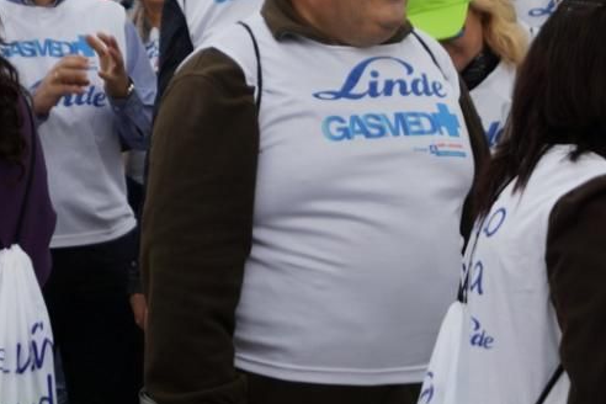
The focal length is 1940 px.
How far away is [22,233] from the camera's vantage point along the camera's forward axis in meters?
3.71

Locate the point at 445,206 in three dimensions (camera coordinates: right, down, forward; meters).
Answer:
(0.29, 0.01, 3.93)

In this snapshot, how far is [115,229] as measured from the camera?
5936mm

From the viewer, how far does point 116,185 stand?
5.94 meters

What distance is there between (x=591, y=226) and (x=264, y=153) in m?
0.99

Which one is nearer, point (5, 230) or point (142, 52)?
point (5, 230)

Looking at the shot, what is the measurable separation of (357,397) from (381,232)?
13.0 inches

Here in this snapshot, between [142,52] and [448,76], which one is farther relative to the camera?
[142,52]

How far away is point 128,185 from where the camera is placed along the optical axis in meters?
8.08

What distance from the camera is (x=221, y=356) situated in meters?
3.75

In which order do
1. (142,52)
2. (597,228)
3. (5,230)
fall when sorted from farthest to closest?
(142,52) → (5,230) → (597,228)

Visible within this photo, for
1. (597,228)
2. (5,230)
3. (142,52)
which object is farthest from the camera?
(142,52)

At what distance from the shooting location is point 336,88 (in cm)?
386

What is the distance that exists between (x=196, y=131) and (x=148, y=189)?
197mm

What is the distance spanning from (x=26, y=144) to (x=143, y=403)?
2.87 feet

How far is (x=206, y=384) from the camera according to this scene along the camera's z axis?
375 centimetres

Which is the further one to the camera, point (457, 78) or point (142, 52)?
point (142, 52)

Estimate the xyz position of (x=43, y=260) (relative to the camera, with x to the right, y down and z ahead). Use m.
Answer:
(-0.51, 0.12, 3.86)

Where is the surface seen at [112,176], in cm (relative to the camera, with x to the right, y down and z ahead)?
(-58, -8, 594)

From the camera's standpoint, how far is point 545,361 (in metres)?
3.04

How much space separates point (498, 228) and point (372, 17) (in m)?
0.93

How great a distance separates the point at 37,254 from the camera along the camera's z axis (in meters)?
3.81

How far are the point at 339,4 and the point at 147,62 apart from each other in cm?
227
